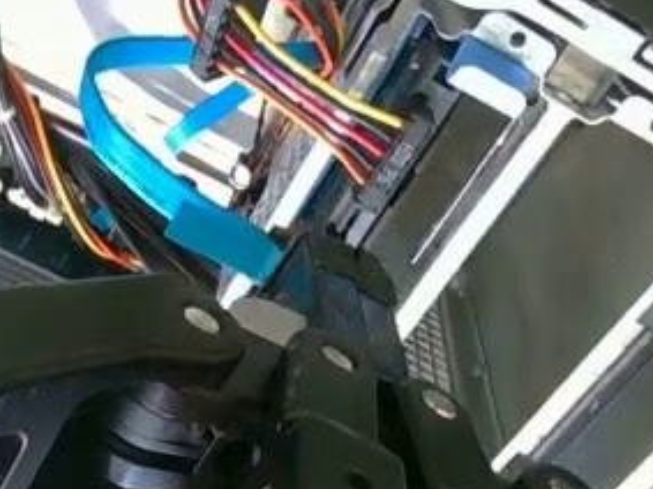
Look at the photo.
front-most of the spot at 541,294, the spot at 402,453 = spot at 402,453
estimated 3D distance, the spot at 40,439 to the spot at 402,453 (centimetres) = 4.9
more distant: the spot at 478,455 or the spot at 40,439 = spot at 478,455
